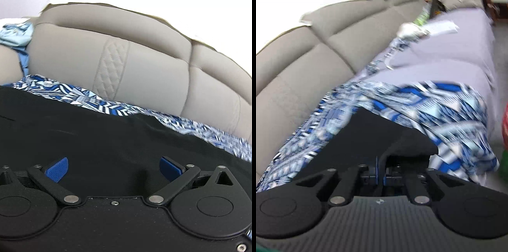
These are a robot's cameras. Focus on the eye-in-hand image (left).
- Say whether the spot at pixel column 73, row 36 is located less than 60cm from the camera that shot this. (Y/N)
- Y
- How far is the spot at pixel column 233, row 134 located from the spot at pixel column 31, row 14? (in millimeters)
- About 1340mm
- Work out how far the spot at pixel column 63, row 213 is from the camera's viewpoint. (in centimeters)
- About 4.8cm
